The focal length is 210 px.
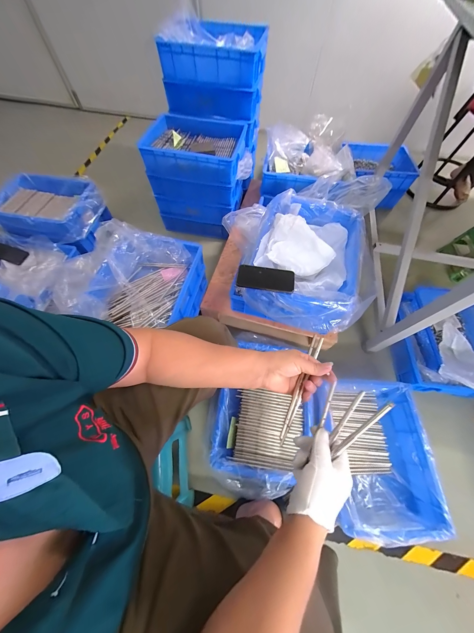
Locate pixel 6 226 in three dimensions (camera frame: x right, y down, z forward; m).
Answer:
(-1.130, -0.439, 1.038)

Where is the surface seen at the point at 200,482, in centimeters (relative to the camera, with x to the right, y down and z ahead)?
(-11.7, 53.6, 68.7)

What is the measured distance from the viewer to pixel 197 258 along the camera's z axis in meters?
0.748

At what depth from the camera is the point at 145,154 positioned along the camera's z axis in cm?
88.6

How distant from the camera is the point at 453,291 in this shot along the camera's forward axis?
1.774 feet

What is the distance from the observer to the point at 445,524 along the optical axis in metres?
0.592

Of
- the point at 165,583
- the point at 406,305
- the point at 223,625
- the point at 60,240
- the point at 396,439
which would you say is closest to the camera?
the point at 223,625

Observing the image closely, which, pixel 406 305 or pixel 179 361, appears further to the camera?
pixel 406 305

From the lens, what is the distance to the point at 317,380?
1.237 feet

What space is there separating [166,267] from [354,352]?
932mm

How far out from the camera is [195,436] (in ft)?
2.430

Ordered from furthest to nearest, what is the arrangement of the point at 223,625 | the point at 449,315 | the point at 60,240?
the point at 60,240, the point at 449,315, the point at 223,625

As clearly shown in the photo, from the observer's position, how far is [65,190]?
1.096 meters

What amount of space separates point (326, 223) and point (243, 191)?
0.605 meters

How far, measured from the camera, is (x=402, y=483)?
69.7 cm

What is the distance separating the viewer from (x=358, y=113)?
2.965 ft

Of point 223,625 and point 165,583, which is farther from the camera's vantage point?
point 165,583

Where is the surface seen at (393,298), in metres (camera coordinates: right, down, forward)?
(0.579, -0.066, 0.785)

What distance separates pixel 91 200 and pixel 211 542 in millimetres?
1359

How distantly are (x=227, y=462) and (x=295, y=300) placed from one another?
521 mm

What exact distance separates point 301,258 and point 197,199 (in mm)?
646

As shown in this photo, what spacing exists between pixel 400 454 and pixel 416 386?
258 millimetres

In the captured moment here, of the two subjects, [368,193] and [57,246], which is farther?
[57,246]
